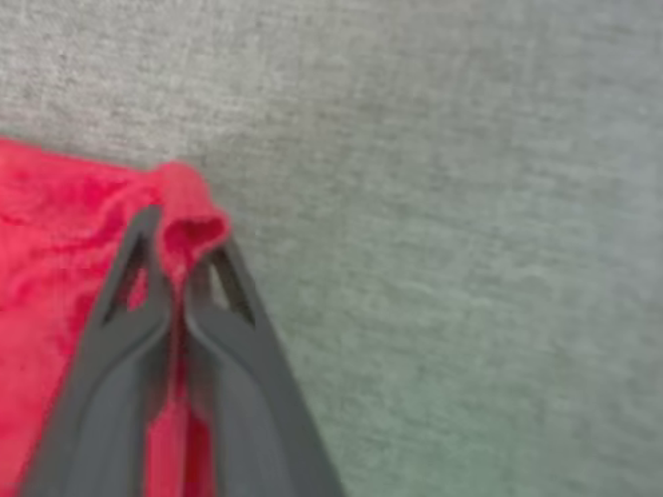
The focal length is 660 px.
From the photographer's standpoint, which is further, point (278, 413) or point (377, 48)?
point (377, 48)

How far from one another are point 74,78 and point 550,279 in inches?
3.50

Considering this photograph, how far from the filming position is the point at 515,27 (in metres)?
0.12

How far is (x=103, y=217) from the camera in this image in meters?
0.11

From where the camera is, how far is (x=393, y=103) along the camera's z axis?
117 millimetres

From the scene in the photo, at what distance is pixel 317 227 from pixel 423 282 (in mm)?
20

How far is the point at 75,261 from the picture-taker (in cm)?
10.8

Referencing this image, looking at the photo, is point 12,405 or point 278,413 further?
point 12,405

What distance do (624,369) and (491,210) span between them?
3.3 centimetres

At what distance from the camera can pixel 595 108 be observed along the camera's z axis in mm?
120

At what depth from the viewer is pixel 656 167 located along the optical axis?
0.397 ft

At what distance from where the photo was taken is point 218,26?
0.11 m

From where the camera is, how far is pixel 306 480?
0.07 meters

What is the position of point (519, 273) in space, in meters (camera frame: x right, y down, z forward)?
(0.030, 0.004, 0.119)

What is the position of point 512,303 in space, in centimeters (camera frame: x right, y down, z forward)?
(2.9, 0.9, 12.0)

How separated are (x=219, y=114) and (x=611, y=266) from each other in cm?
6.9

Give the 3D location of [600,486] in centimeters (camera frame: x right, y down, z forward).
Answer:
(4.2, 3.8, 12.3)

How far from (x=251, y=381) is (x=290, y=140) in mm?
53

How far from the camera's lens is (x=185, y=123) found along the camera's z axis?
11.3 centimetres

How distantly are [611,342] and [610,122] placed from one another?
3.6 centimetres

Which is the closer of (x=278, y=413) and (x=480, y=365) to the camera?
(x=278, y=413)
